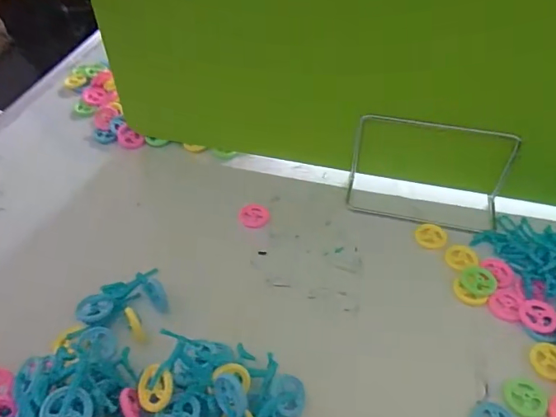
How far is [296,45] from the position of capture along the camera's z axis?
51.0cm

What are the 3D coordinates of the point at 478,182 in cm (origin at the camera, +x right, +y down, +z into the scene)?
(23.4, -3.0, 54.5)

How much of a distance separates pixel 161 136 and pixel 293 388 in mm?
327

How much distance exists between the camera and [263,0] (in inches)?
19.07

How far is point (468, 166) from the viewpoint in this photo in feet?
1.781

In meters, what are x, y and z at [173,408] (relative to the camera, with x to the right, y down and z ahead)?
(-0.070, 0.134, 0.312)

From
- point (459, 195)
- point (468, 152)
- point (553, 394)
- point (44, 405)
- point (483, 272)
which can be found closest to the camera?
point (44, 405)

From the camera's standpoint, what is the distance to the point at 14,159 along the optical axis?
0.538 metres

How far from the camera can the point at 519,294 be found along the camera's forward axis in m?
0.401

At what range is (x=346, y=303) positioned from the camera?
404 mm

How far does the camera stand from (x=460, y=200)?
484mm

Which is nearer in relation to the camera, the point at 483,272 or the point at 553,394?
the point at 553,394

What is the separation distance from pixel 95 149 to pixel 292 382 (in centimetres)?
35.8

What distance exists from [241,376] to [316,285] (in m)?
0.118

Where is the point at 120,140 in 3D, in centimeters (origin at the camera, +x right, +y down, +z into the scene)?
(-18.5, -8.0, 54.6)

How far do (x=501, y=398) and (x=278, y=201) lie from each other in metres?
0.262

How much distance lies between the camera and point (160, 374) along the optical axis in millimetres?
313

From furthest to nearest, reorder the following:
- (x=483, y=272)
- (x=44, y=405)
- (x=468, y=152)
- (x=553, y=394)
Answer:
(x=468, y=152) > (x=483, y=272) > (x=553, y=394) > (x=44, y=405)

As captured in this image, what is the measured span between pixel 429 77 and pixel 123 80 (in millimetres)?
338

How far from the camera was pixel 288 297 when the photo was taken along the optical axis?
0.409 metres

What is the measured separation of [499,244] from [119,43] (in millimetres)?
419

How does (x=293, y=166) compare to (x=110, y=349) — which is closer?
(x=110, y=349)

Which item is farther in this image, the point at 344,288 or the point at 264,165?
the point at 264,165
